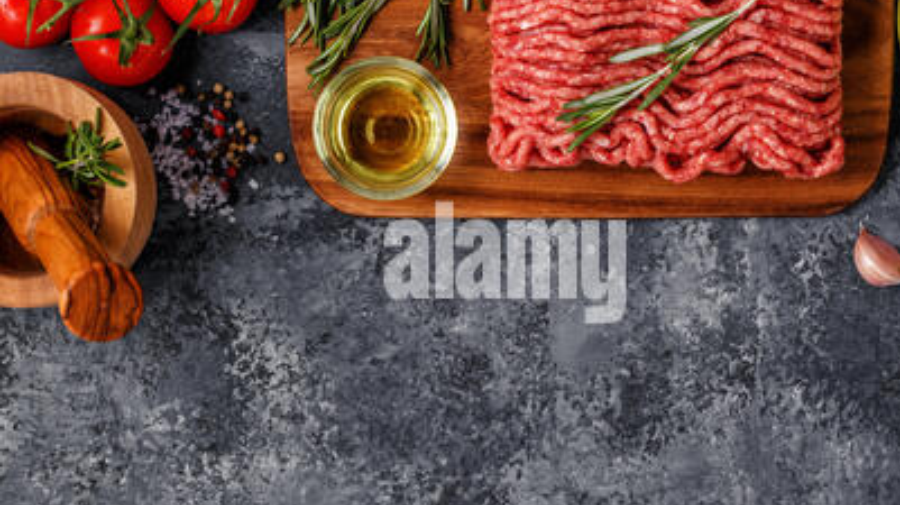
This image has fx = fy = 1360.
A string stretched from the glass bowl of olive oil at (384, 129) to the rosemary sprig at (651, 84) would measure 119 mm.
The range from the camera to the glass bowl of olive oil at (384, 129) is 601 mm.
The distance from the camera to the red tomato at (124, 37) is 563 mm.
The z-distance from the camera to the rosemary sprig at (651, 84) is 576 mm.
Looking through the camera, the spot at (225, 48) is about 620 mm away.
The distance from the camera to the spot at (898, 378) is 635 mm.
